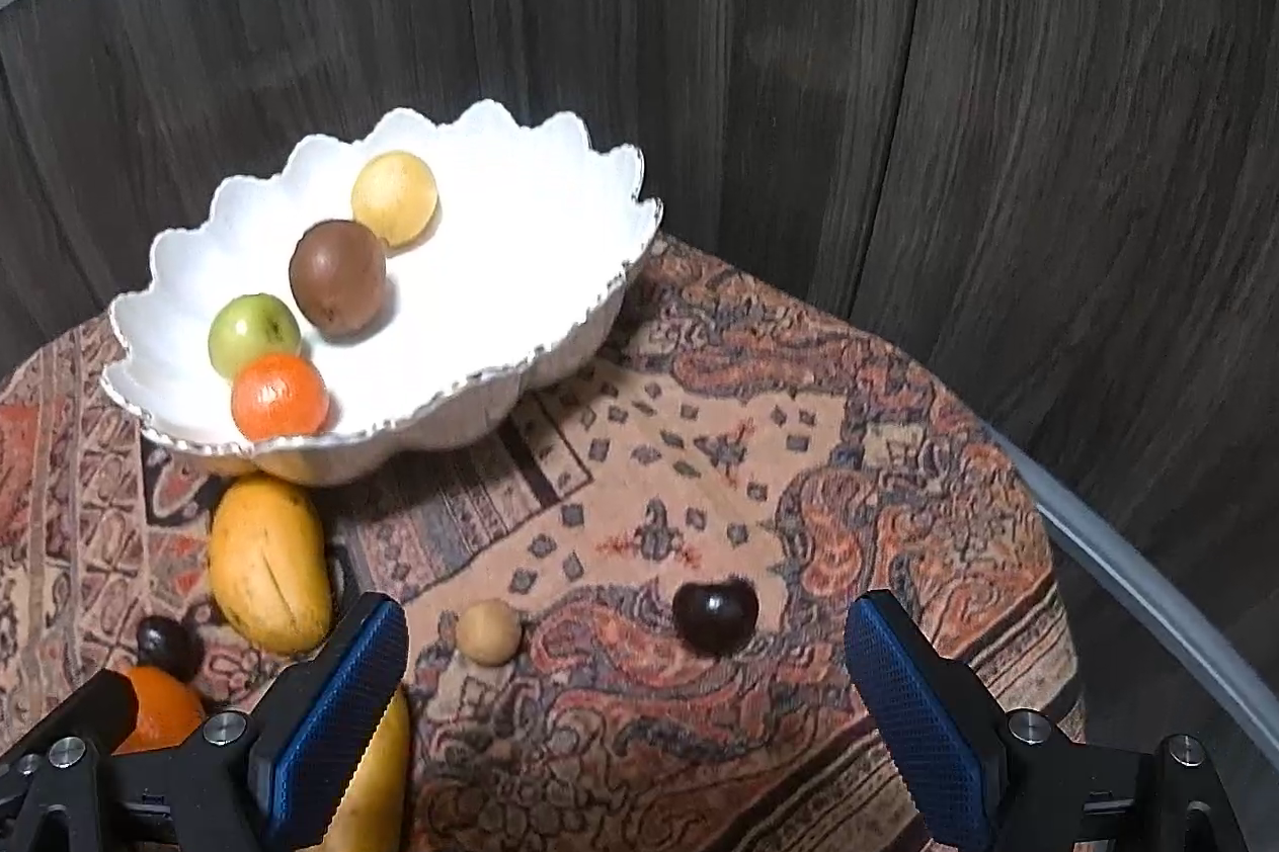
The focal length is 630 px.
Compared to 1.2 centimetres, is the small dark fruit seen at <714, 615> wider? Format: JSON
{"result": true}
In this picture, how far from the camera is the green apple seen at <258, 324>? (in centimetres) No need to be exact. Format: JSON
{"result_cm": 25}
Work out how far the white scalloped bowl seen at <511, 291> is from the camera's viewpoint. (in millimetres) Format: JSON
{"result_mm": 323}
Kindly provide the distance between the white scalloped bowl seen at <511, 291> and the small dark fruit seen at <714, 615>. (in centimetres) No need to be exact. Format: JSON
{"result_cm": 21}
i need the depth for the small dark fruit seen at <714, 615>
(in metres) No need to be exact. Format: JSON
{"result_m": 0.19}
